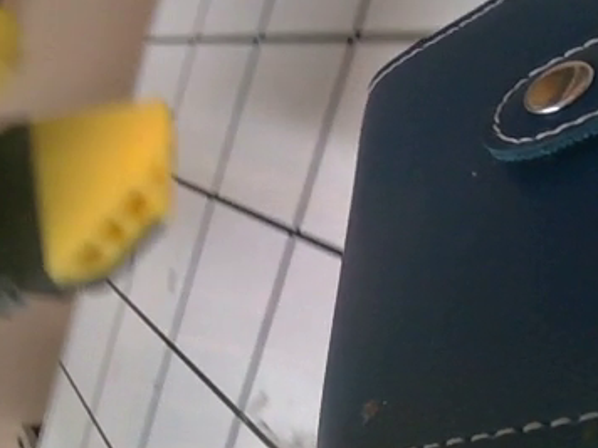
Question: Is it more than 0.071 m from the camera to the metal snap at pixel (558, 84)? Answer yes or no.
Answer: yes

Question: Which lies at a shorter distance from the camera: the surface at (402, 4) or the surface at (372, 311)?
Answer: The nearer one is the surface at (372, 311).

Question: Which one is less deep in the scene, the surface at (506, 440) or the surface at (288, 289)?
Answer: The surface at (506, 440) is closer.

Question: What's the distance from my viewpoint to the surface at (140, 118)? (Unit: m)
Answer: The surface at (140, 118) sits about 0.200 m away.

